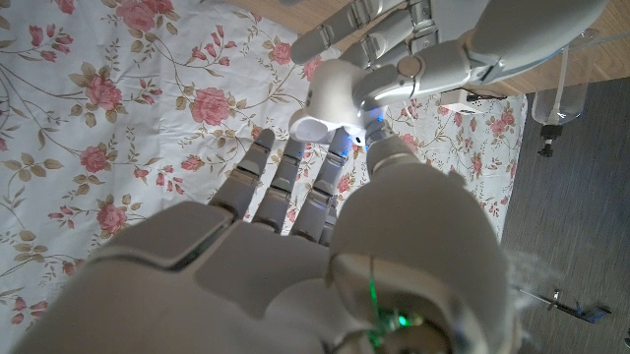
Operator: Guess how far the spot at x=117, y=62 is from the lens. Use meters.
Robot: Close to 0.438 meters.
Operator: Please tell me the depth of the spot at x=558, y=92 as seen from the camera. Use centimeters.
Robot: Estimated at 42.7 centimeters.
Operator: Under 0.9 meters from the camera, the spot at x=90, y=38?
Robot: yes
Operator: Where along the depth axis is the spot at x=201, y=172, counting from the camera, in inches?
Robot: Depth: 20.5 inches.
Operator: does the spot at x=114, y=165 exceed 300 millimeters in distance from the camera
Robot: yes
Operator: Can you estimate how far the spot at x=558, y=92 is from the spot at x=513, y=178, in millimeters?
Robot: 643 millimeters
